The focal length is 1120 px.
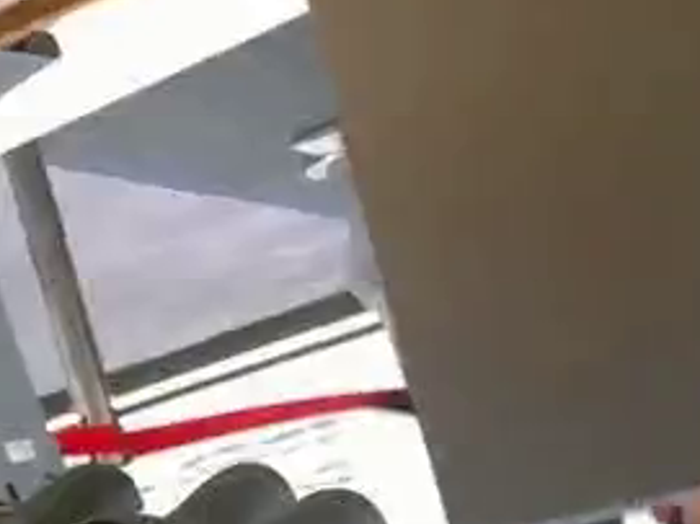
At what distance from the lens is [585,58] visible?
1.019 ft

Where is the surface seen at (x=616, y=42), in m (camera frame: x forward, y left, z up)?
(0.309, -0.067, 0.057)

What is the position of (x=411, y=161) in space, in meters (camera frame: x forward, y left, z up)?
(0.317, -0.016, 0.028)

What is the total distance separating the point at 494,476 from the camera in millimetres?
284

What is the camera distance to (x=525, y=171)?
0.31 metres

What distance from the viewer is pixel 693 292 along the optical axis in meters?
0.28

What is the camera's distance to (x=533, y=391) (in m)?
0.29

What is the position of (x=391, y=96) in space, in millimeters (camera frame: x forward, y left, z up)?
(326, -10, 47)

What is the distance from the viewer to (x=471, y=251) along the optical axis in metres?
0.30

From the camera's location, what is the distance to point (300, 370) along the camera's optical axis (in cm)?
598.8

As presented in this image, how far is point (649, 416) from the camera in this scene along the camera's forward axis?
0.28 meters

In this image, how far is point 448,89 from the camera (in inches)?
12.64
